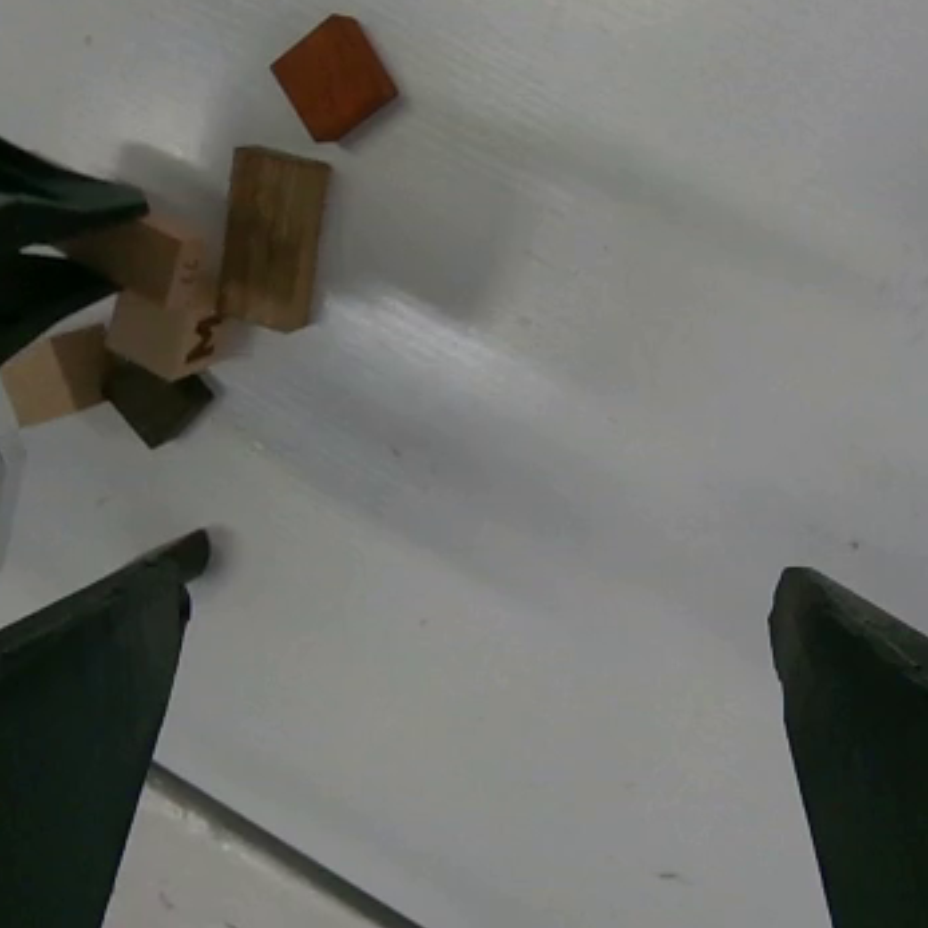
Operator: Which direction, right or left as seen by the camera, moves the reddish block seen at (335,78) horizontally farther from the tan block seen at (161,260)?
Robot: Right
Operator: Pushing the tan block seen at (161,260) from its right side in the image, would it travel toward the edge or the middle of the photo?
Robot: The edge
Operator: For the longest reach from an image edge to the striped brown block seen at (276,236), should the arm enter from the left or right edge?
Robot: Right
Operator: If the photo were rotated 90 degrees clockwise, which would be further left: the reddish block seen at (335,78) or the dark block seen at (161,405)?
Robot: The dark block
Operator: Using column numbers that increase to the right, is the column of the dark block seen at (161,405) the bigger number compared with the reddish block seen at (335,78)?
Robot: No
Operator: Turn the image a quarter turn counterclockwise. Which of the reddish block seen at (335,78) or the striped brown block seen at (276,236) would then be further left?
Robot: The reddish block
